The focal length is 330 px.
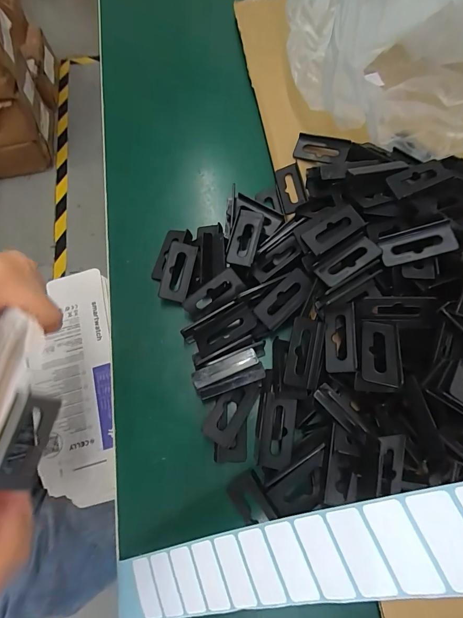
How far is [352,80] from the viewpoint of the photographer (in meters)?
0.225

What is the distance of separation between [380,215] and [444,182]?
5.2 centimetres

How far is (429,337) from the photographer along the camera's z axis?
21.9 cm

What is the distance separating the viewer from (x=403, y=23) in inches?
9.27

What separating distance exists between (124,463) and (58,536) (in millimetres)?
208

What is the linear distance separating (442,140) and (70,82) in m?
1.799

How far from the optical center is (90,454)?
0.351 meters

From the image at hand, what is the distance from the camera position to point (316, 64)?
283 millimetres

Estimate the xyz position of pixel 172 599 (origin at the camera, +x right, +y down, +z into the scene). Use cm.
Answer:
(-3.1, 15.6, 18.4)

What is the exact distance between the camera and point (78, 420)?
14.24 inches

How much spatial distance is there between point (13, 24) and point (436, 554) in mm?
1580

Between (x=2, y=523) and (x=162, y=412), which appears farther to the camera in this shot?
(x=162, y=412)

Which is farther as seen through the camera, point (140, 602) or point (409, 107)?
point (409, 107)

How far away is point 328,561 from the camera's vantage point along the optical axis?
137 mm

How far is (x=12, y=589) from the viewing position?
0.342m

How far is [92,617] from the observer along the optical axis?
807 mm

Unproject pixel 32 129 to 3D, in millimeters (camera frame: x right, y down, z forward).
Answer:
(-663, -603, 1115)

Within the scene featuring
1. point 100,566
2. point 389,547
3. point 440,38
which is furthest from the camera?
point 100,566

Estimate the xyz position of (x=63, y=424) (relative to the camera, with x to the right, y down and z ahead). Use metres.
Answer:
(-0.178, 0.122, 0.363)

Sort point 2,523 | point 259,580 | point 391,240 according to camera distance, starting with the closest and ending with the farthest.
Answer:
point 259,580 → point 2,523 → point 391,240

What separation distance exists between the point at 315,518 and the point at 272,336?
5.12 inches

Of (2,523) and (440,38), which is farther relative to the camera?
(440,38)

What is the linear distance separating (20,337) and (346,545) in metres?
0.181
